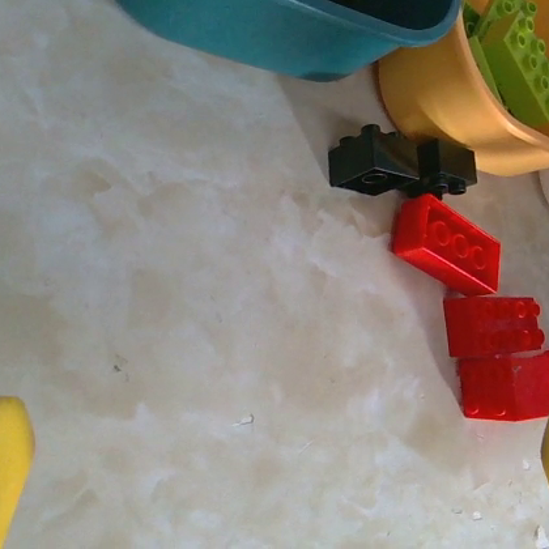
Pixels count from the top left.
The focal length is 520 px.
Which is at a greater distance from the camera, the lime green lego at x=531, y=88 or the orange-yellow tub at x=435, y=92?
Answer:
lime green lego
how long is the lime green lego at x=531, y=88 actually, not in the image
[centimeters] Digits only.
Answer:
6.8
